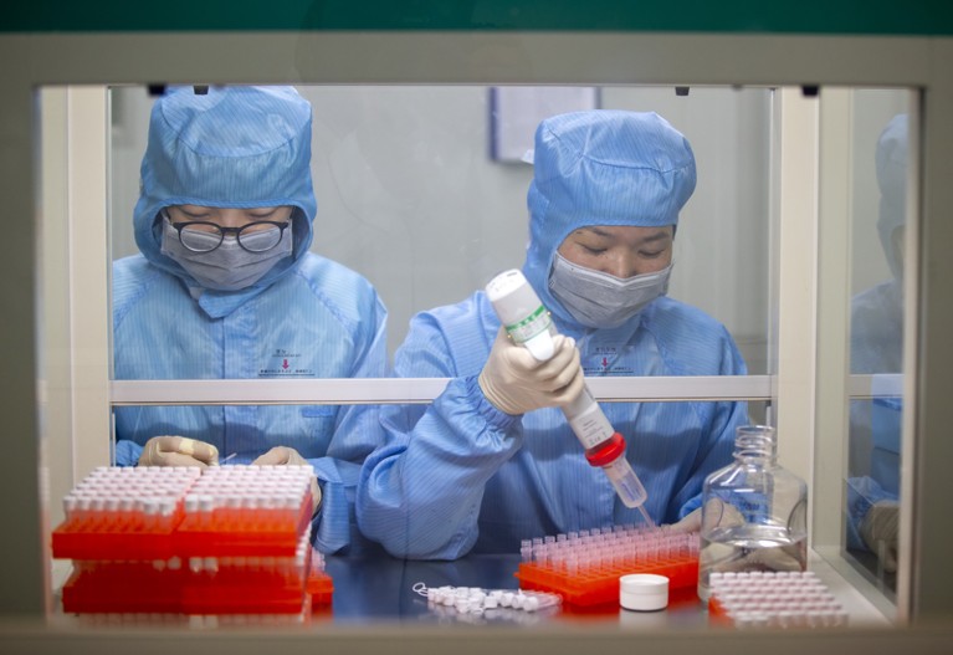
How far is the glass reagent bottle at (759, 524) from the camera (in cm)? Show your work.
Endpoints: (772, 428), (705, 601)
Real size: about 20.8 cm
Size in pixels = sqrt((772 - 705)^2 + (601 - 428)^2) = 186 px
Focal length: about 2540 px
Distance = focal length * real size / size in pixels = 2540 * 20.8 / 186 = 284.0 cm
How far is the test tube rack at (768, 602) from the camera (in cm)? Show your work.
Endpoints: (707, 603), (842, 606)
Real size: about 14.1 cm
Size in pixels = sqrt((842 - 707)^2 + (606 - 603)^2) = 135 px
Distance = focal length * real size / size in pixels = 2540 * 14.1 / 135 = 265.3 cm
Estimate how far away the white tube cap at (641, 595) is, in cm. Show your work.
Endpoints: (619, 592), (669, 592)
Real size: about 5.3 cm
Size in pixels = 669 - 619 = 50 px
Distance = focal length * real size / size in pixels = 2540 * 5.3 / 50 = 269.2 cm
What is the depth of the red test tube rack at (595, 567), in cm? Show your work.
Endpoints: (516, 577), (699, 556)
Real size: about 20.3 cm
Size in pixels = sqrt((699 - 516)^2 + (577 - 556)^2) = 184 px
Distance = focal length * real size / size in pixels = 2540 * 20.3 / 184 = 280.2 cm
